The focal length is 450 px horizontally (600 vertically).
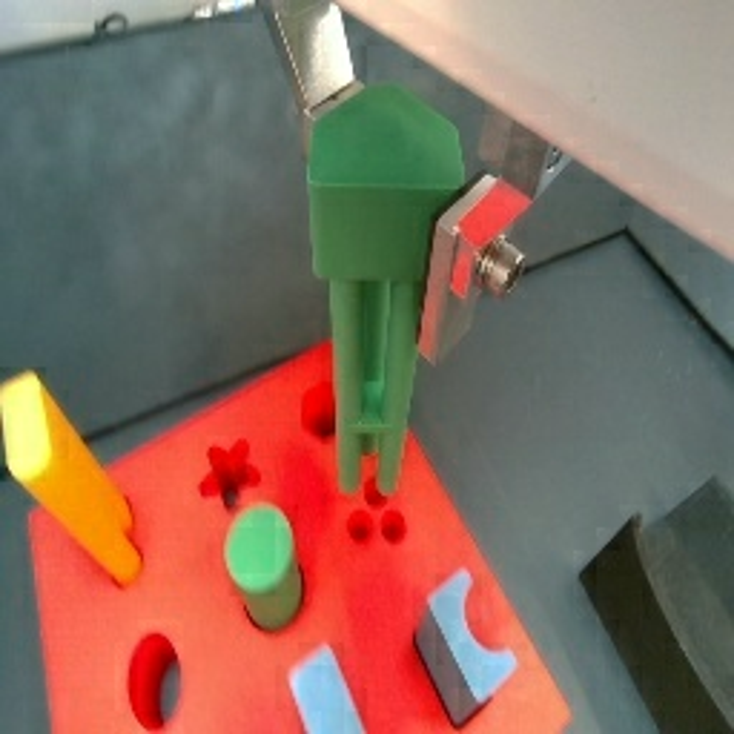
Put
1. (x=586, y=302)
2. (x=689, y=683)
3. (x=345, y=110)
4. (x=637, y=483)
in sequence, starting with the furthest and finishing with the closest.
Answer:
(x=586, y=302) → (x=637, y=483) → (x=689, y=683) → (x=345, y=110)

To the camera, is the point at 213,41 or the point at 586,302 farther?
the point at 586,302

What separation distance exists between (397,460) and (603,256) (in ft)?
1.22

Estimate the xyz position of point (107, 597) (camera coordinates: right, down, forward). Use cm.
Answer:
(-14.3, 9.7, 25.3)

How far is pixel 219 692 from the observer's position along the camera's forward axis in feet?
0.76

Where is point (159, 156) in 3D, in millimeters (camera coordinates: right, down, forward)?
(-152, -123, 341)

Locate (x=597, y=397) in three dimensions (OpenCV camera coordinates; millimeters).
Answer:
(206, 17, 383)

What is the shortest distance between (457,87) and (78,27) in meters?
0.56

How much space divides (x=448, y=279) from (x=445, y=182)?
0.064 feet

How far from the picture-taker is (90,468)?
22.6cm

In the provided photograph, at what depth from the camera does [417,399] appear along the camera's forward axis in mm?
379

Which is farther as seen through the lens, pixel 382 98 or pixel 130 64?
pixel 130 64

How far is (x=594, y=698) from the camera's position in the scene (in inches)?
10.95

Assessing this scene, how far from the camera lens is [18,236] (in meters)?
0.32

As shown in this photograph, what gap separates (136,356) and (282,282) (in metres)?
0.12

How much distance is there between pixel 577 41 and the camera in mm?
62

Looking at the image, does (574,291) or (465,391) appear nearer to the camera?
(465,391)

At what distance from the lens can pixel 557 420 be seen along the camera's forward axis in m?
0.37

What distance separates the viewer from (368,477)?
289mm

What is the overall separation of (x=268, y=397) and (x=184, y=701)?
146 millimetres

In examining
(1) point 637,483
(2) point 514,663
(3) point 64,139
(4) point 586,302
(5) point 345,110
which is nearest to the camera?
(5) point 345,110

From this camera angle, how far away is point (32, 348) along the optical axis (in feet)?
1.08

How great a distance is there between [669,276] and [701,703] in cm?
31.6
